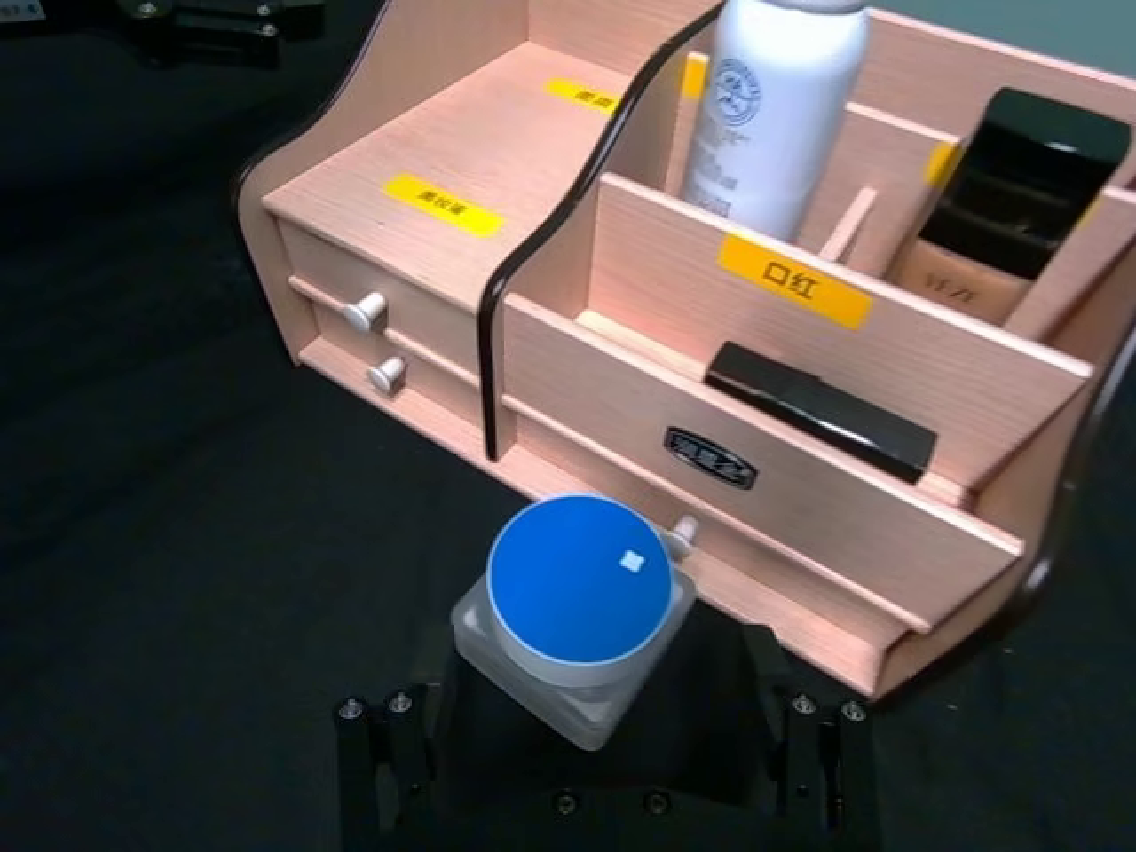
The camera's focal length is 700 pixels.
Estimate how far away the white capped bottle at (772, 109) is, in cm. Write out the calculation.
Actual span ≈ 4.2 cm
Opposite edges: (703, 95), (839, 123)
Apparent span = √((839 − 703)² + (123 − 95)²) = 139 px
Distance = focal length × actual span ÷ apparent span = 700 × 4.2 ÷ 139 = 21.2 cm
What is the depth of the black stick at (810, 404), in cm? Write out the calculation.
Actual span ≈ 7.6 cm
Opposite edges: (714, 359), (929, 461)
Apparent span = √((929 − 714)² + (461 − 359)²) = 238 px
Distance = focal length × actual span ÷ apparent span = 700 × 7.6 ÷ 238 = 22.4 cm
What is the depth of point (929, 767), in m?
0.219
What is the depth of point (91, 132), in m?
0.425
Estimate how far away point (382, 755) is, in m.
0.133
